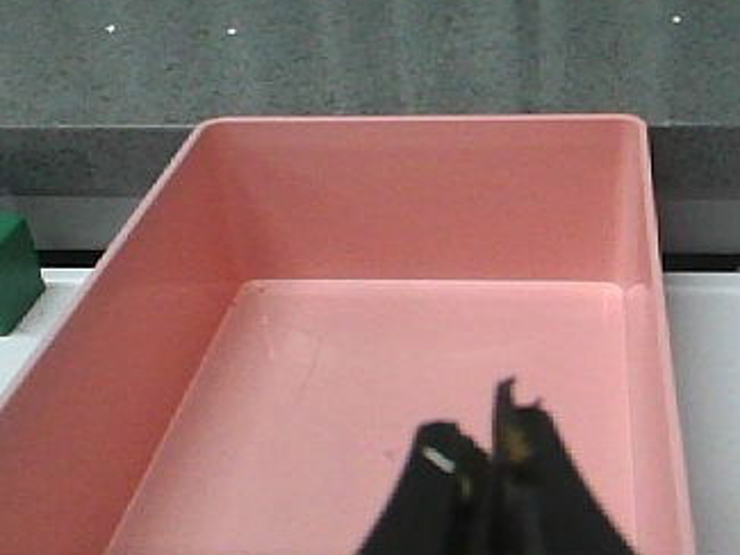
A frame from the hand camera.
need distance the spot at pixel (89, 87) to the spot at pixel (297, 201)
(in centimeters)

15.7 cm.

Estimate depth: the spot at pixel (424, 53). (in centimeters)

69.9 cm.

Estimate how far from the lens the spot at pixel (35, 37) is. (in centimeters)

75.6 cm.

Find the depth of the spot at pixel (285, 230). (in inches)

24.9 in.

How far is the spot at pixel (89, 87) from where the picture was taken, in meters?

0.680 m.

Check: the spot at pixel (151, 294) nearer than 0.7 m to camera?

Yes.

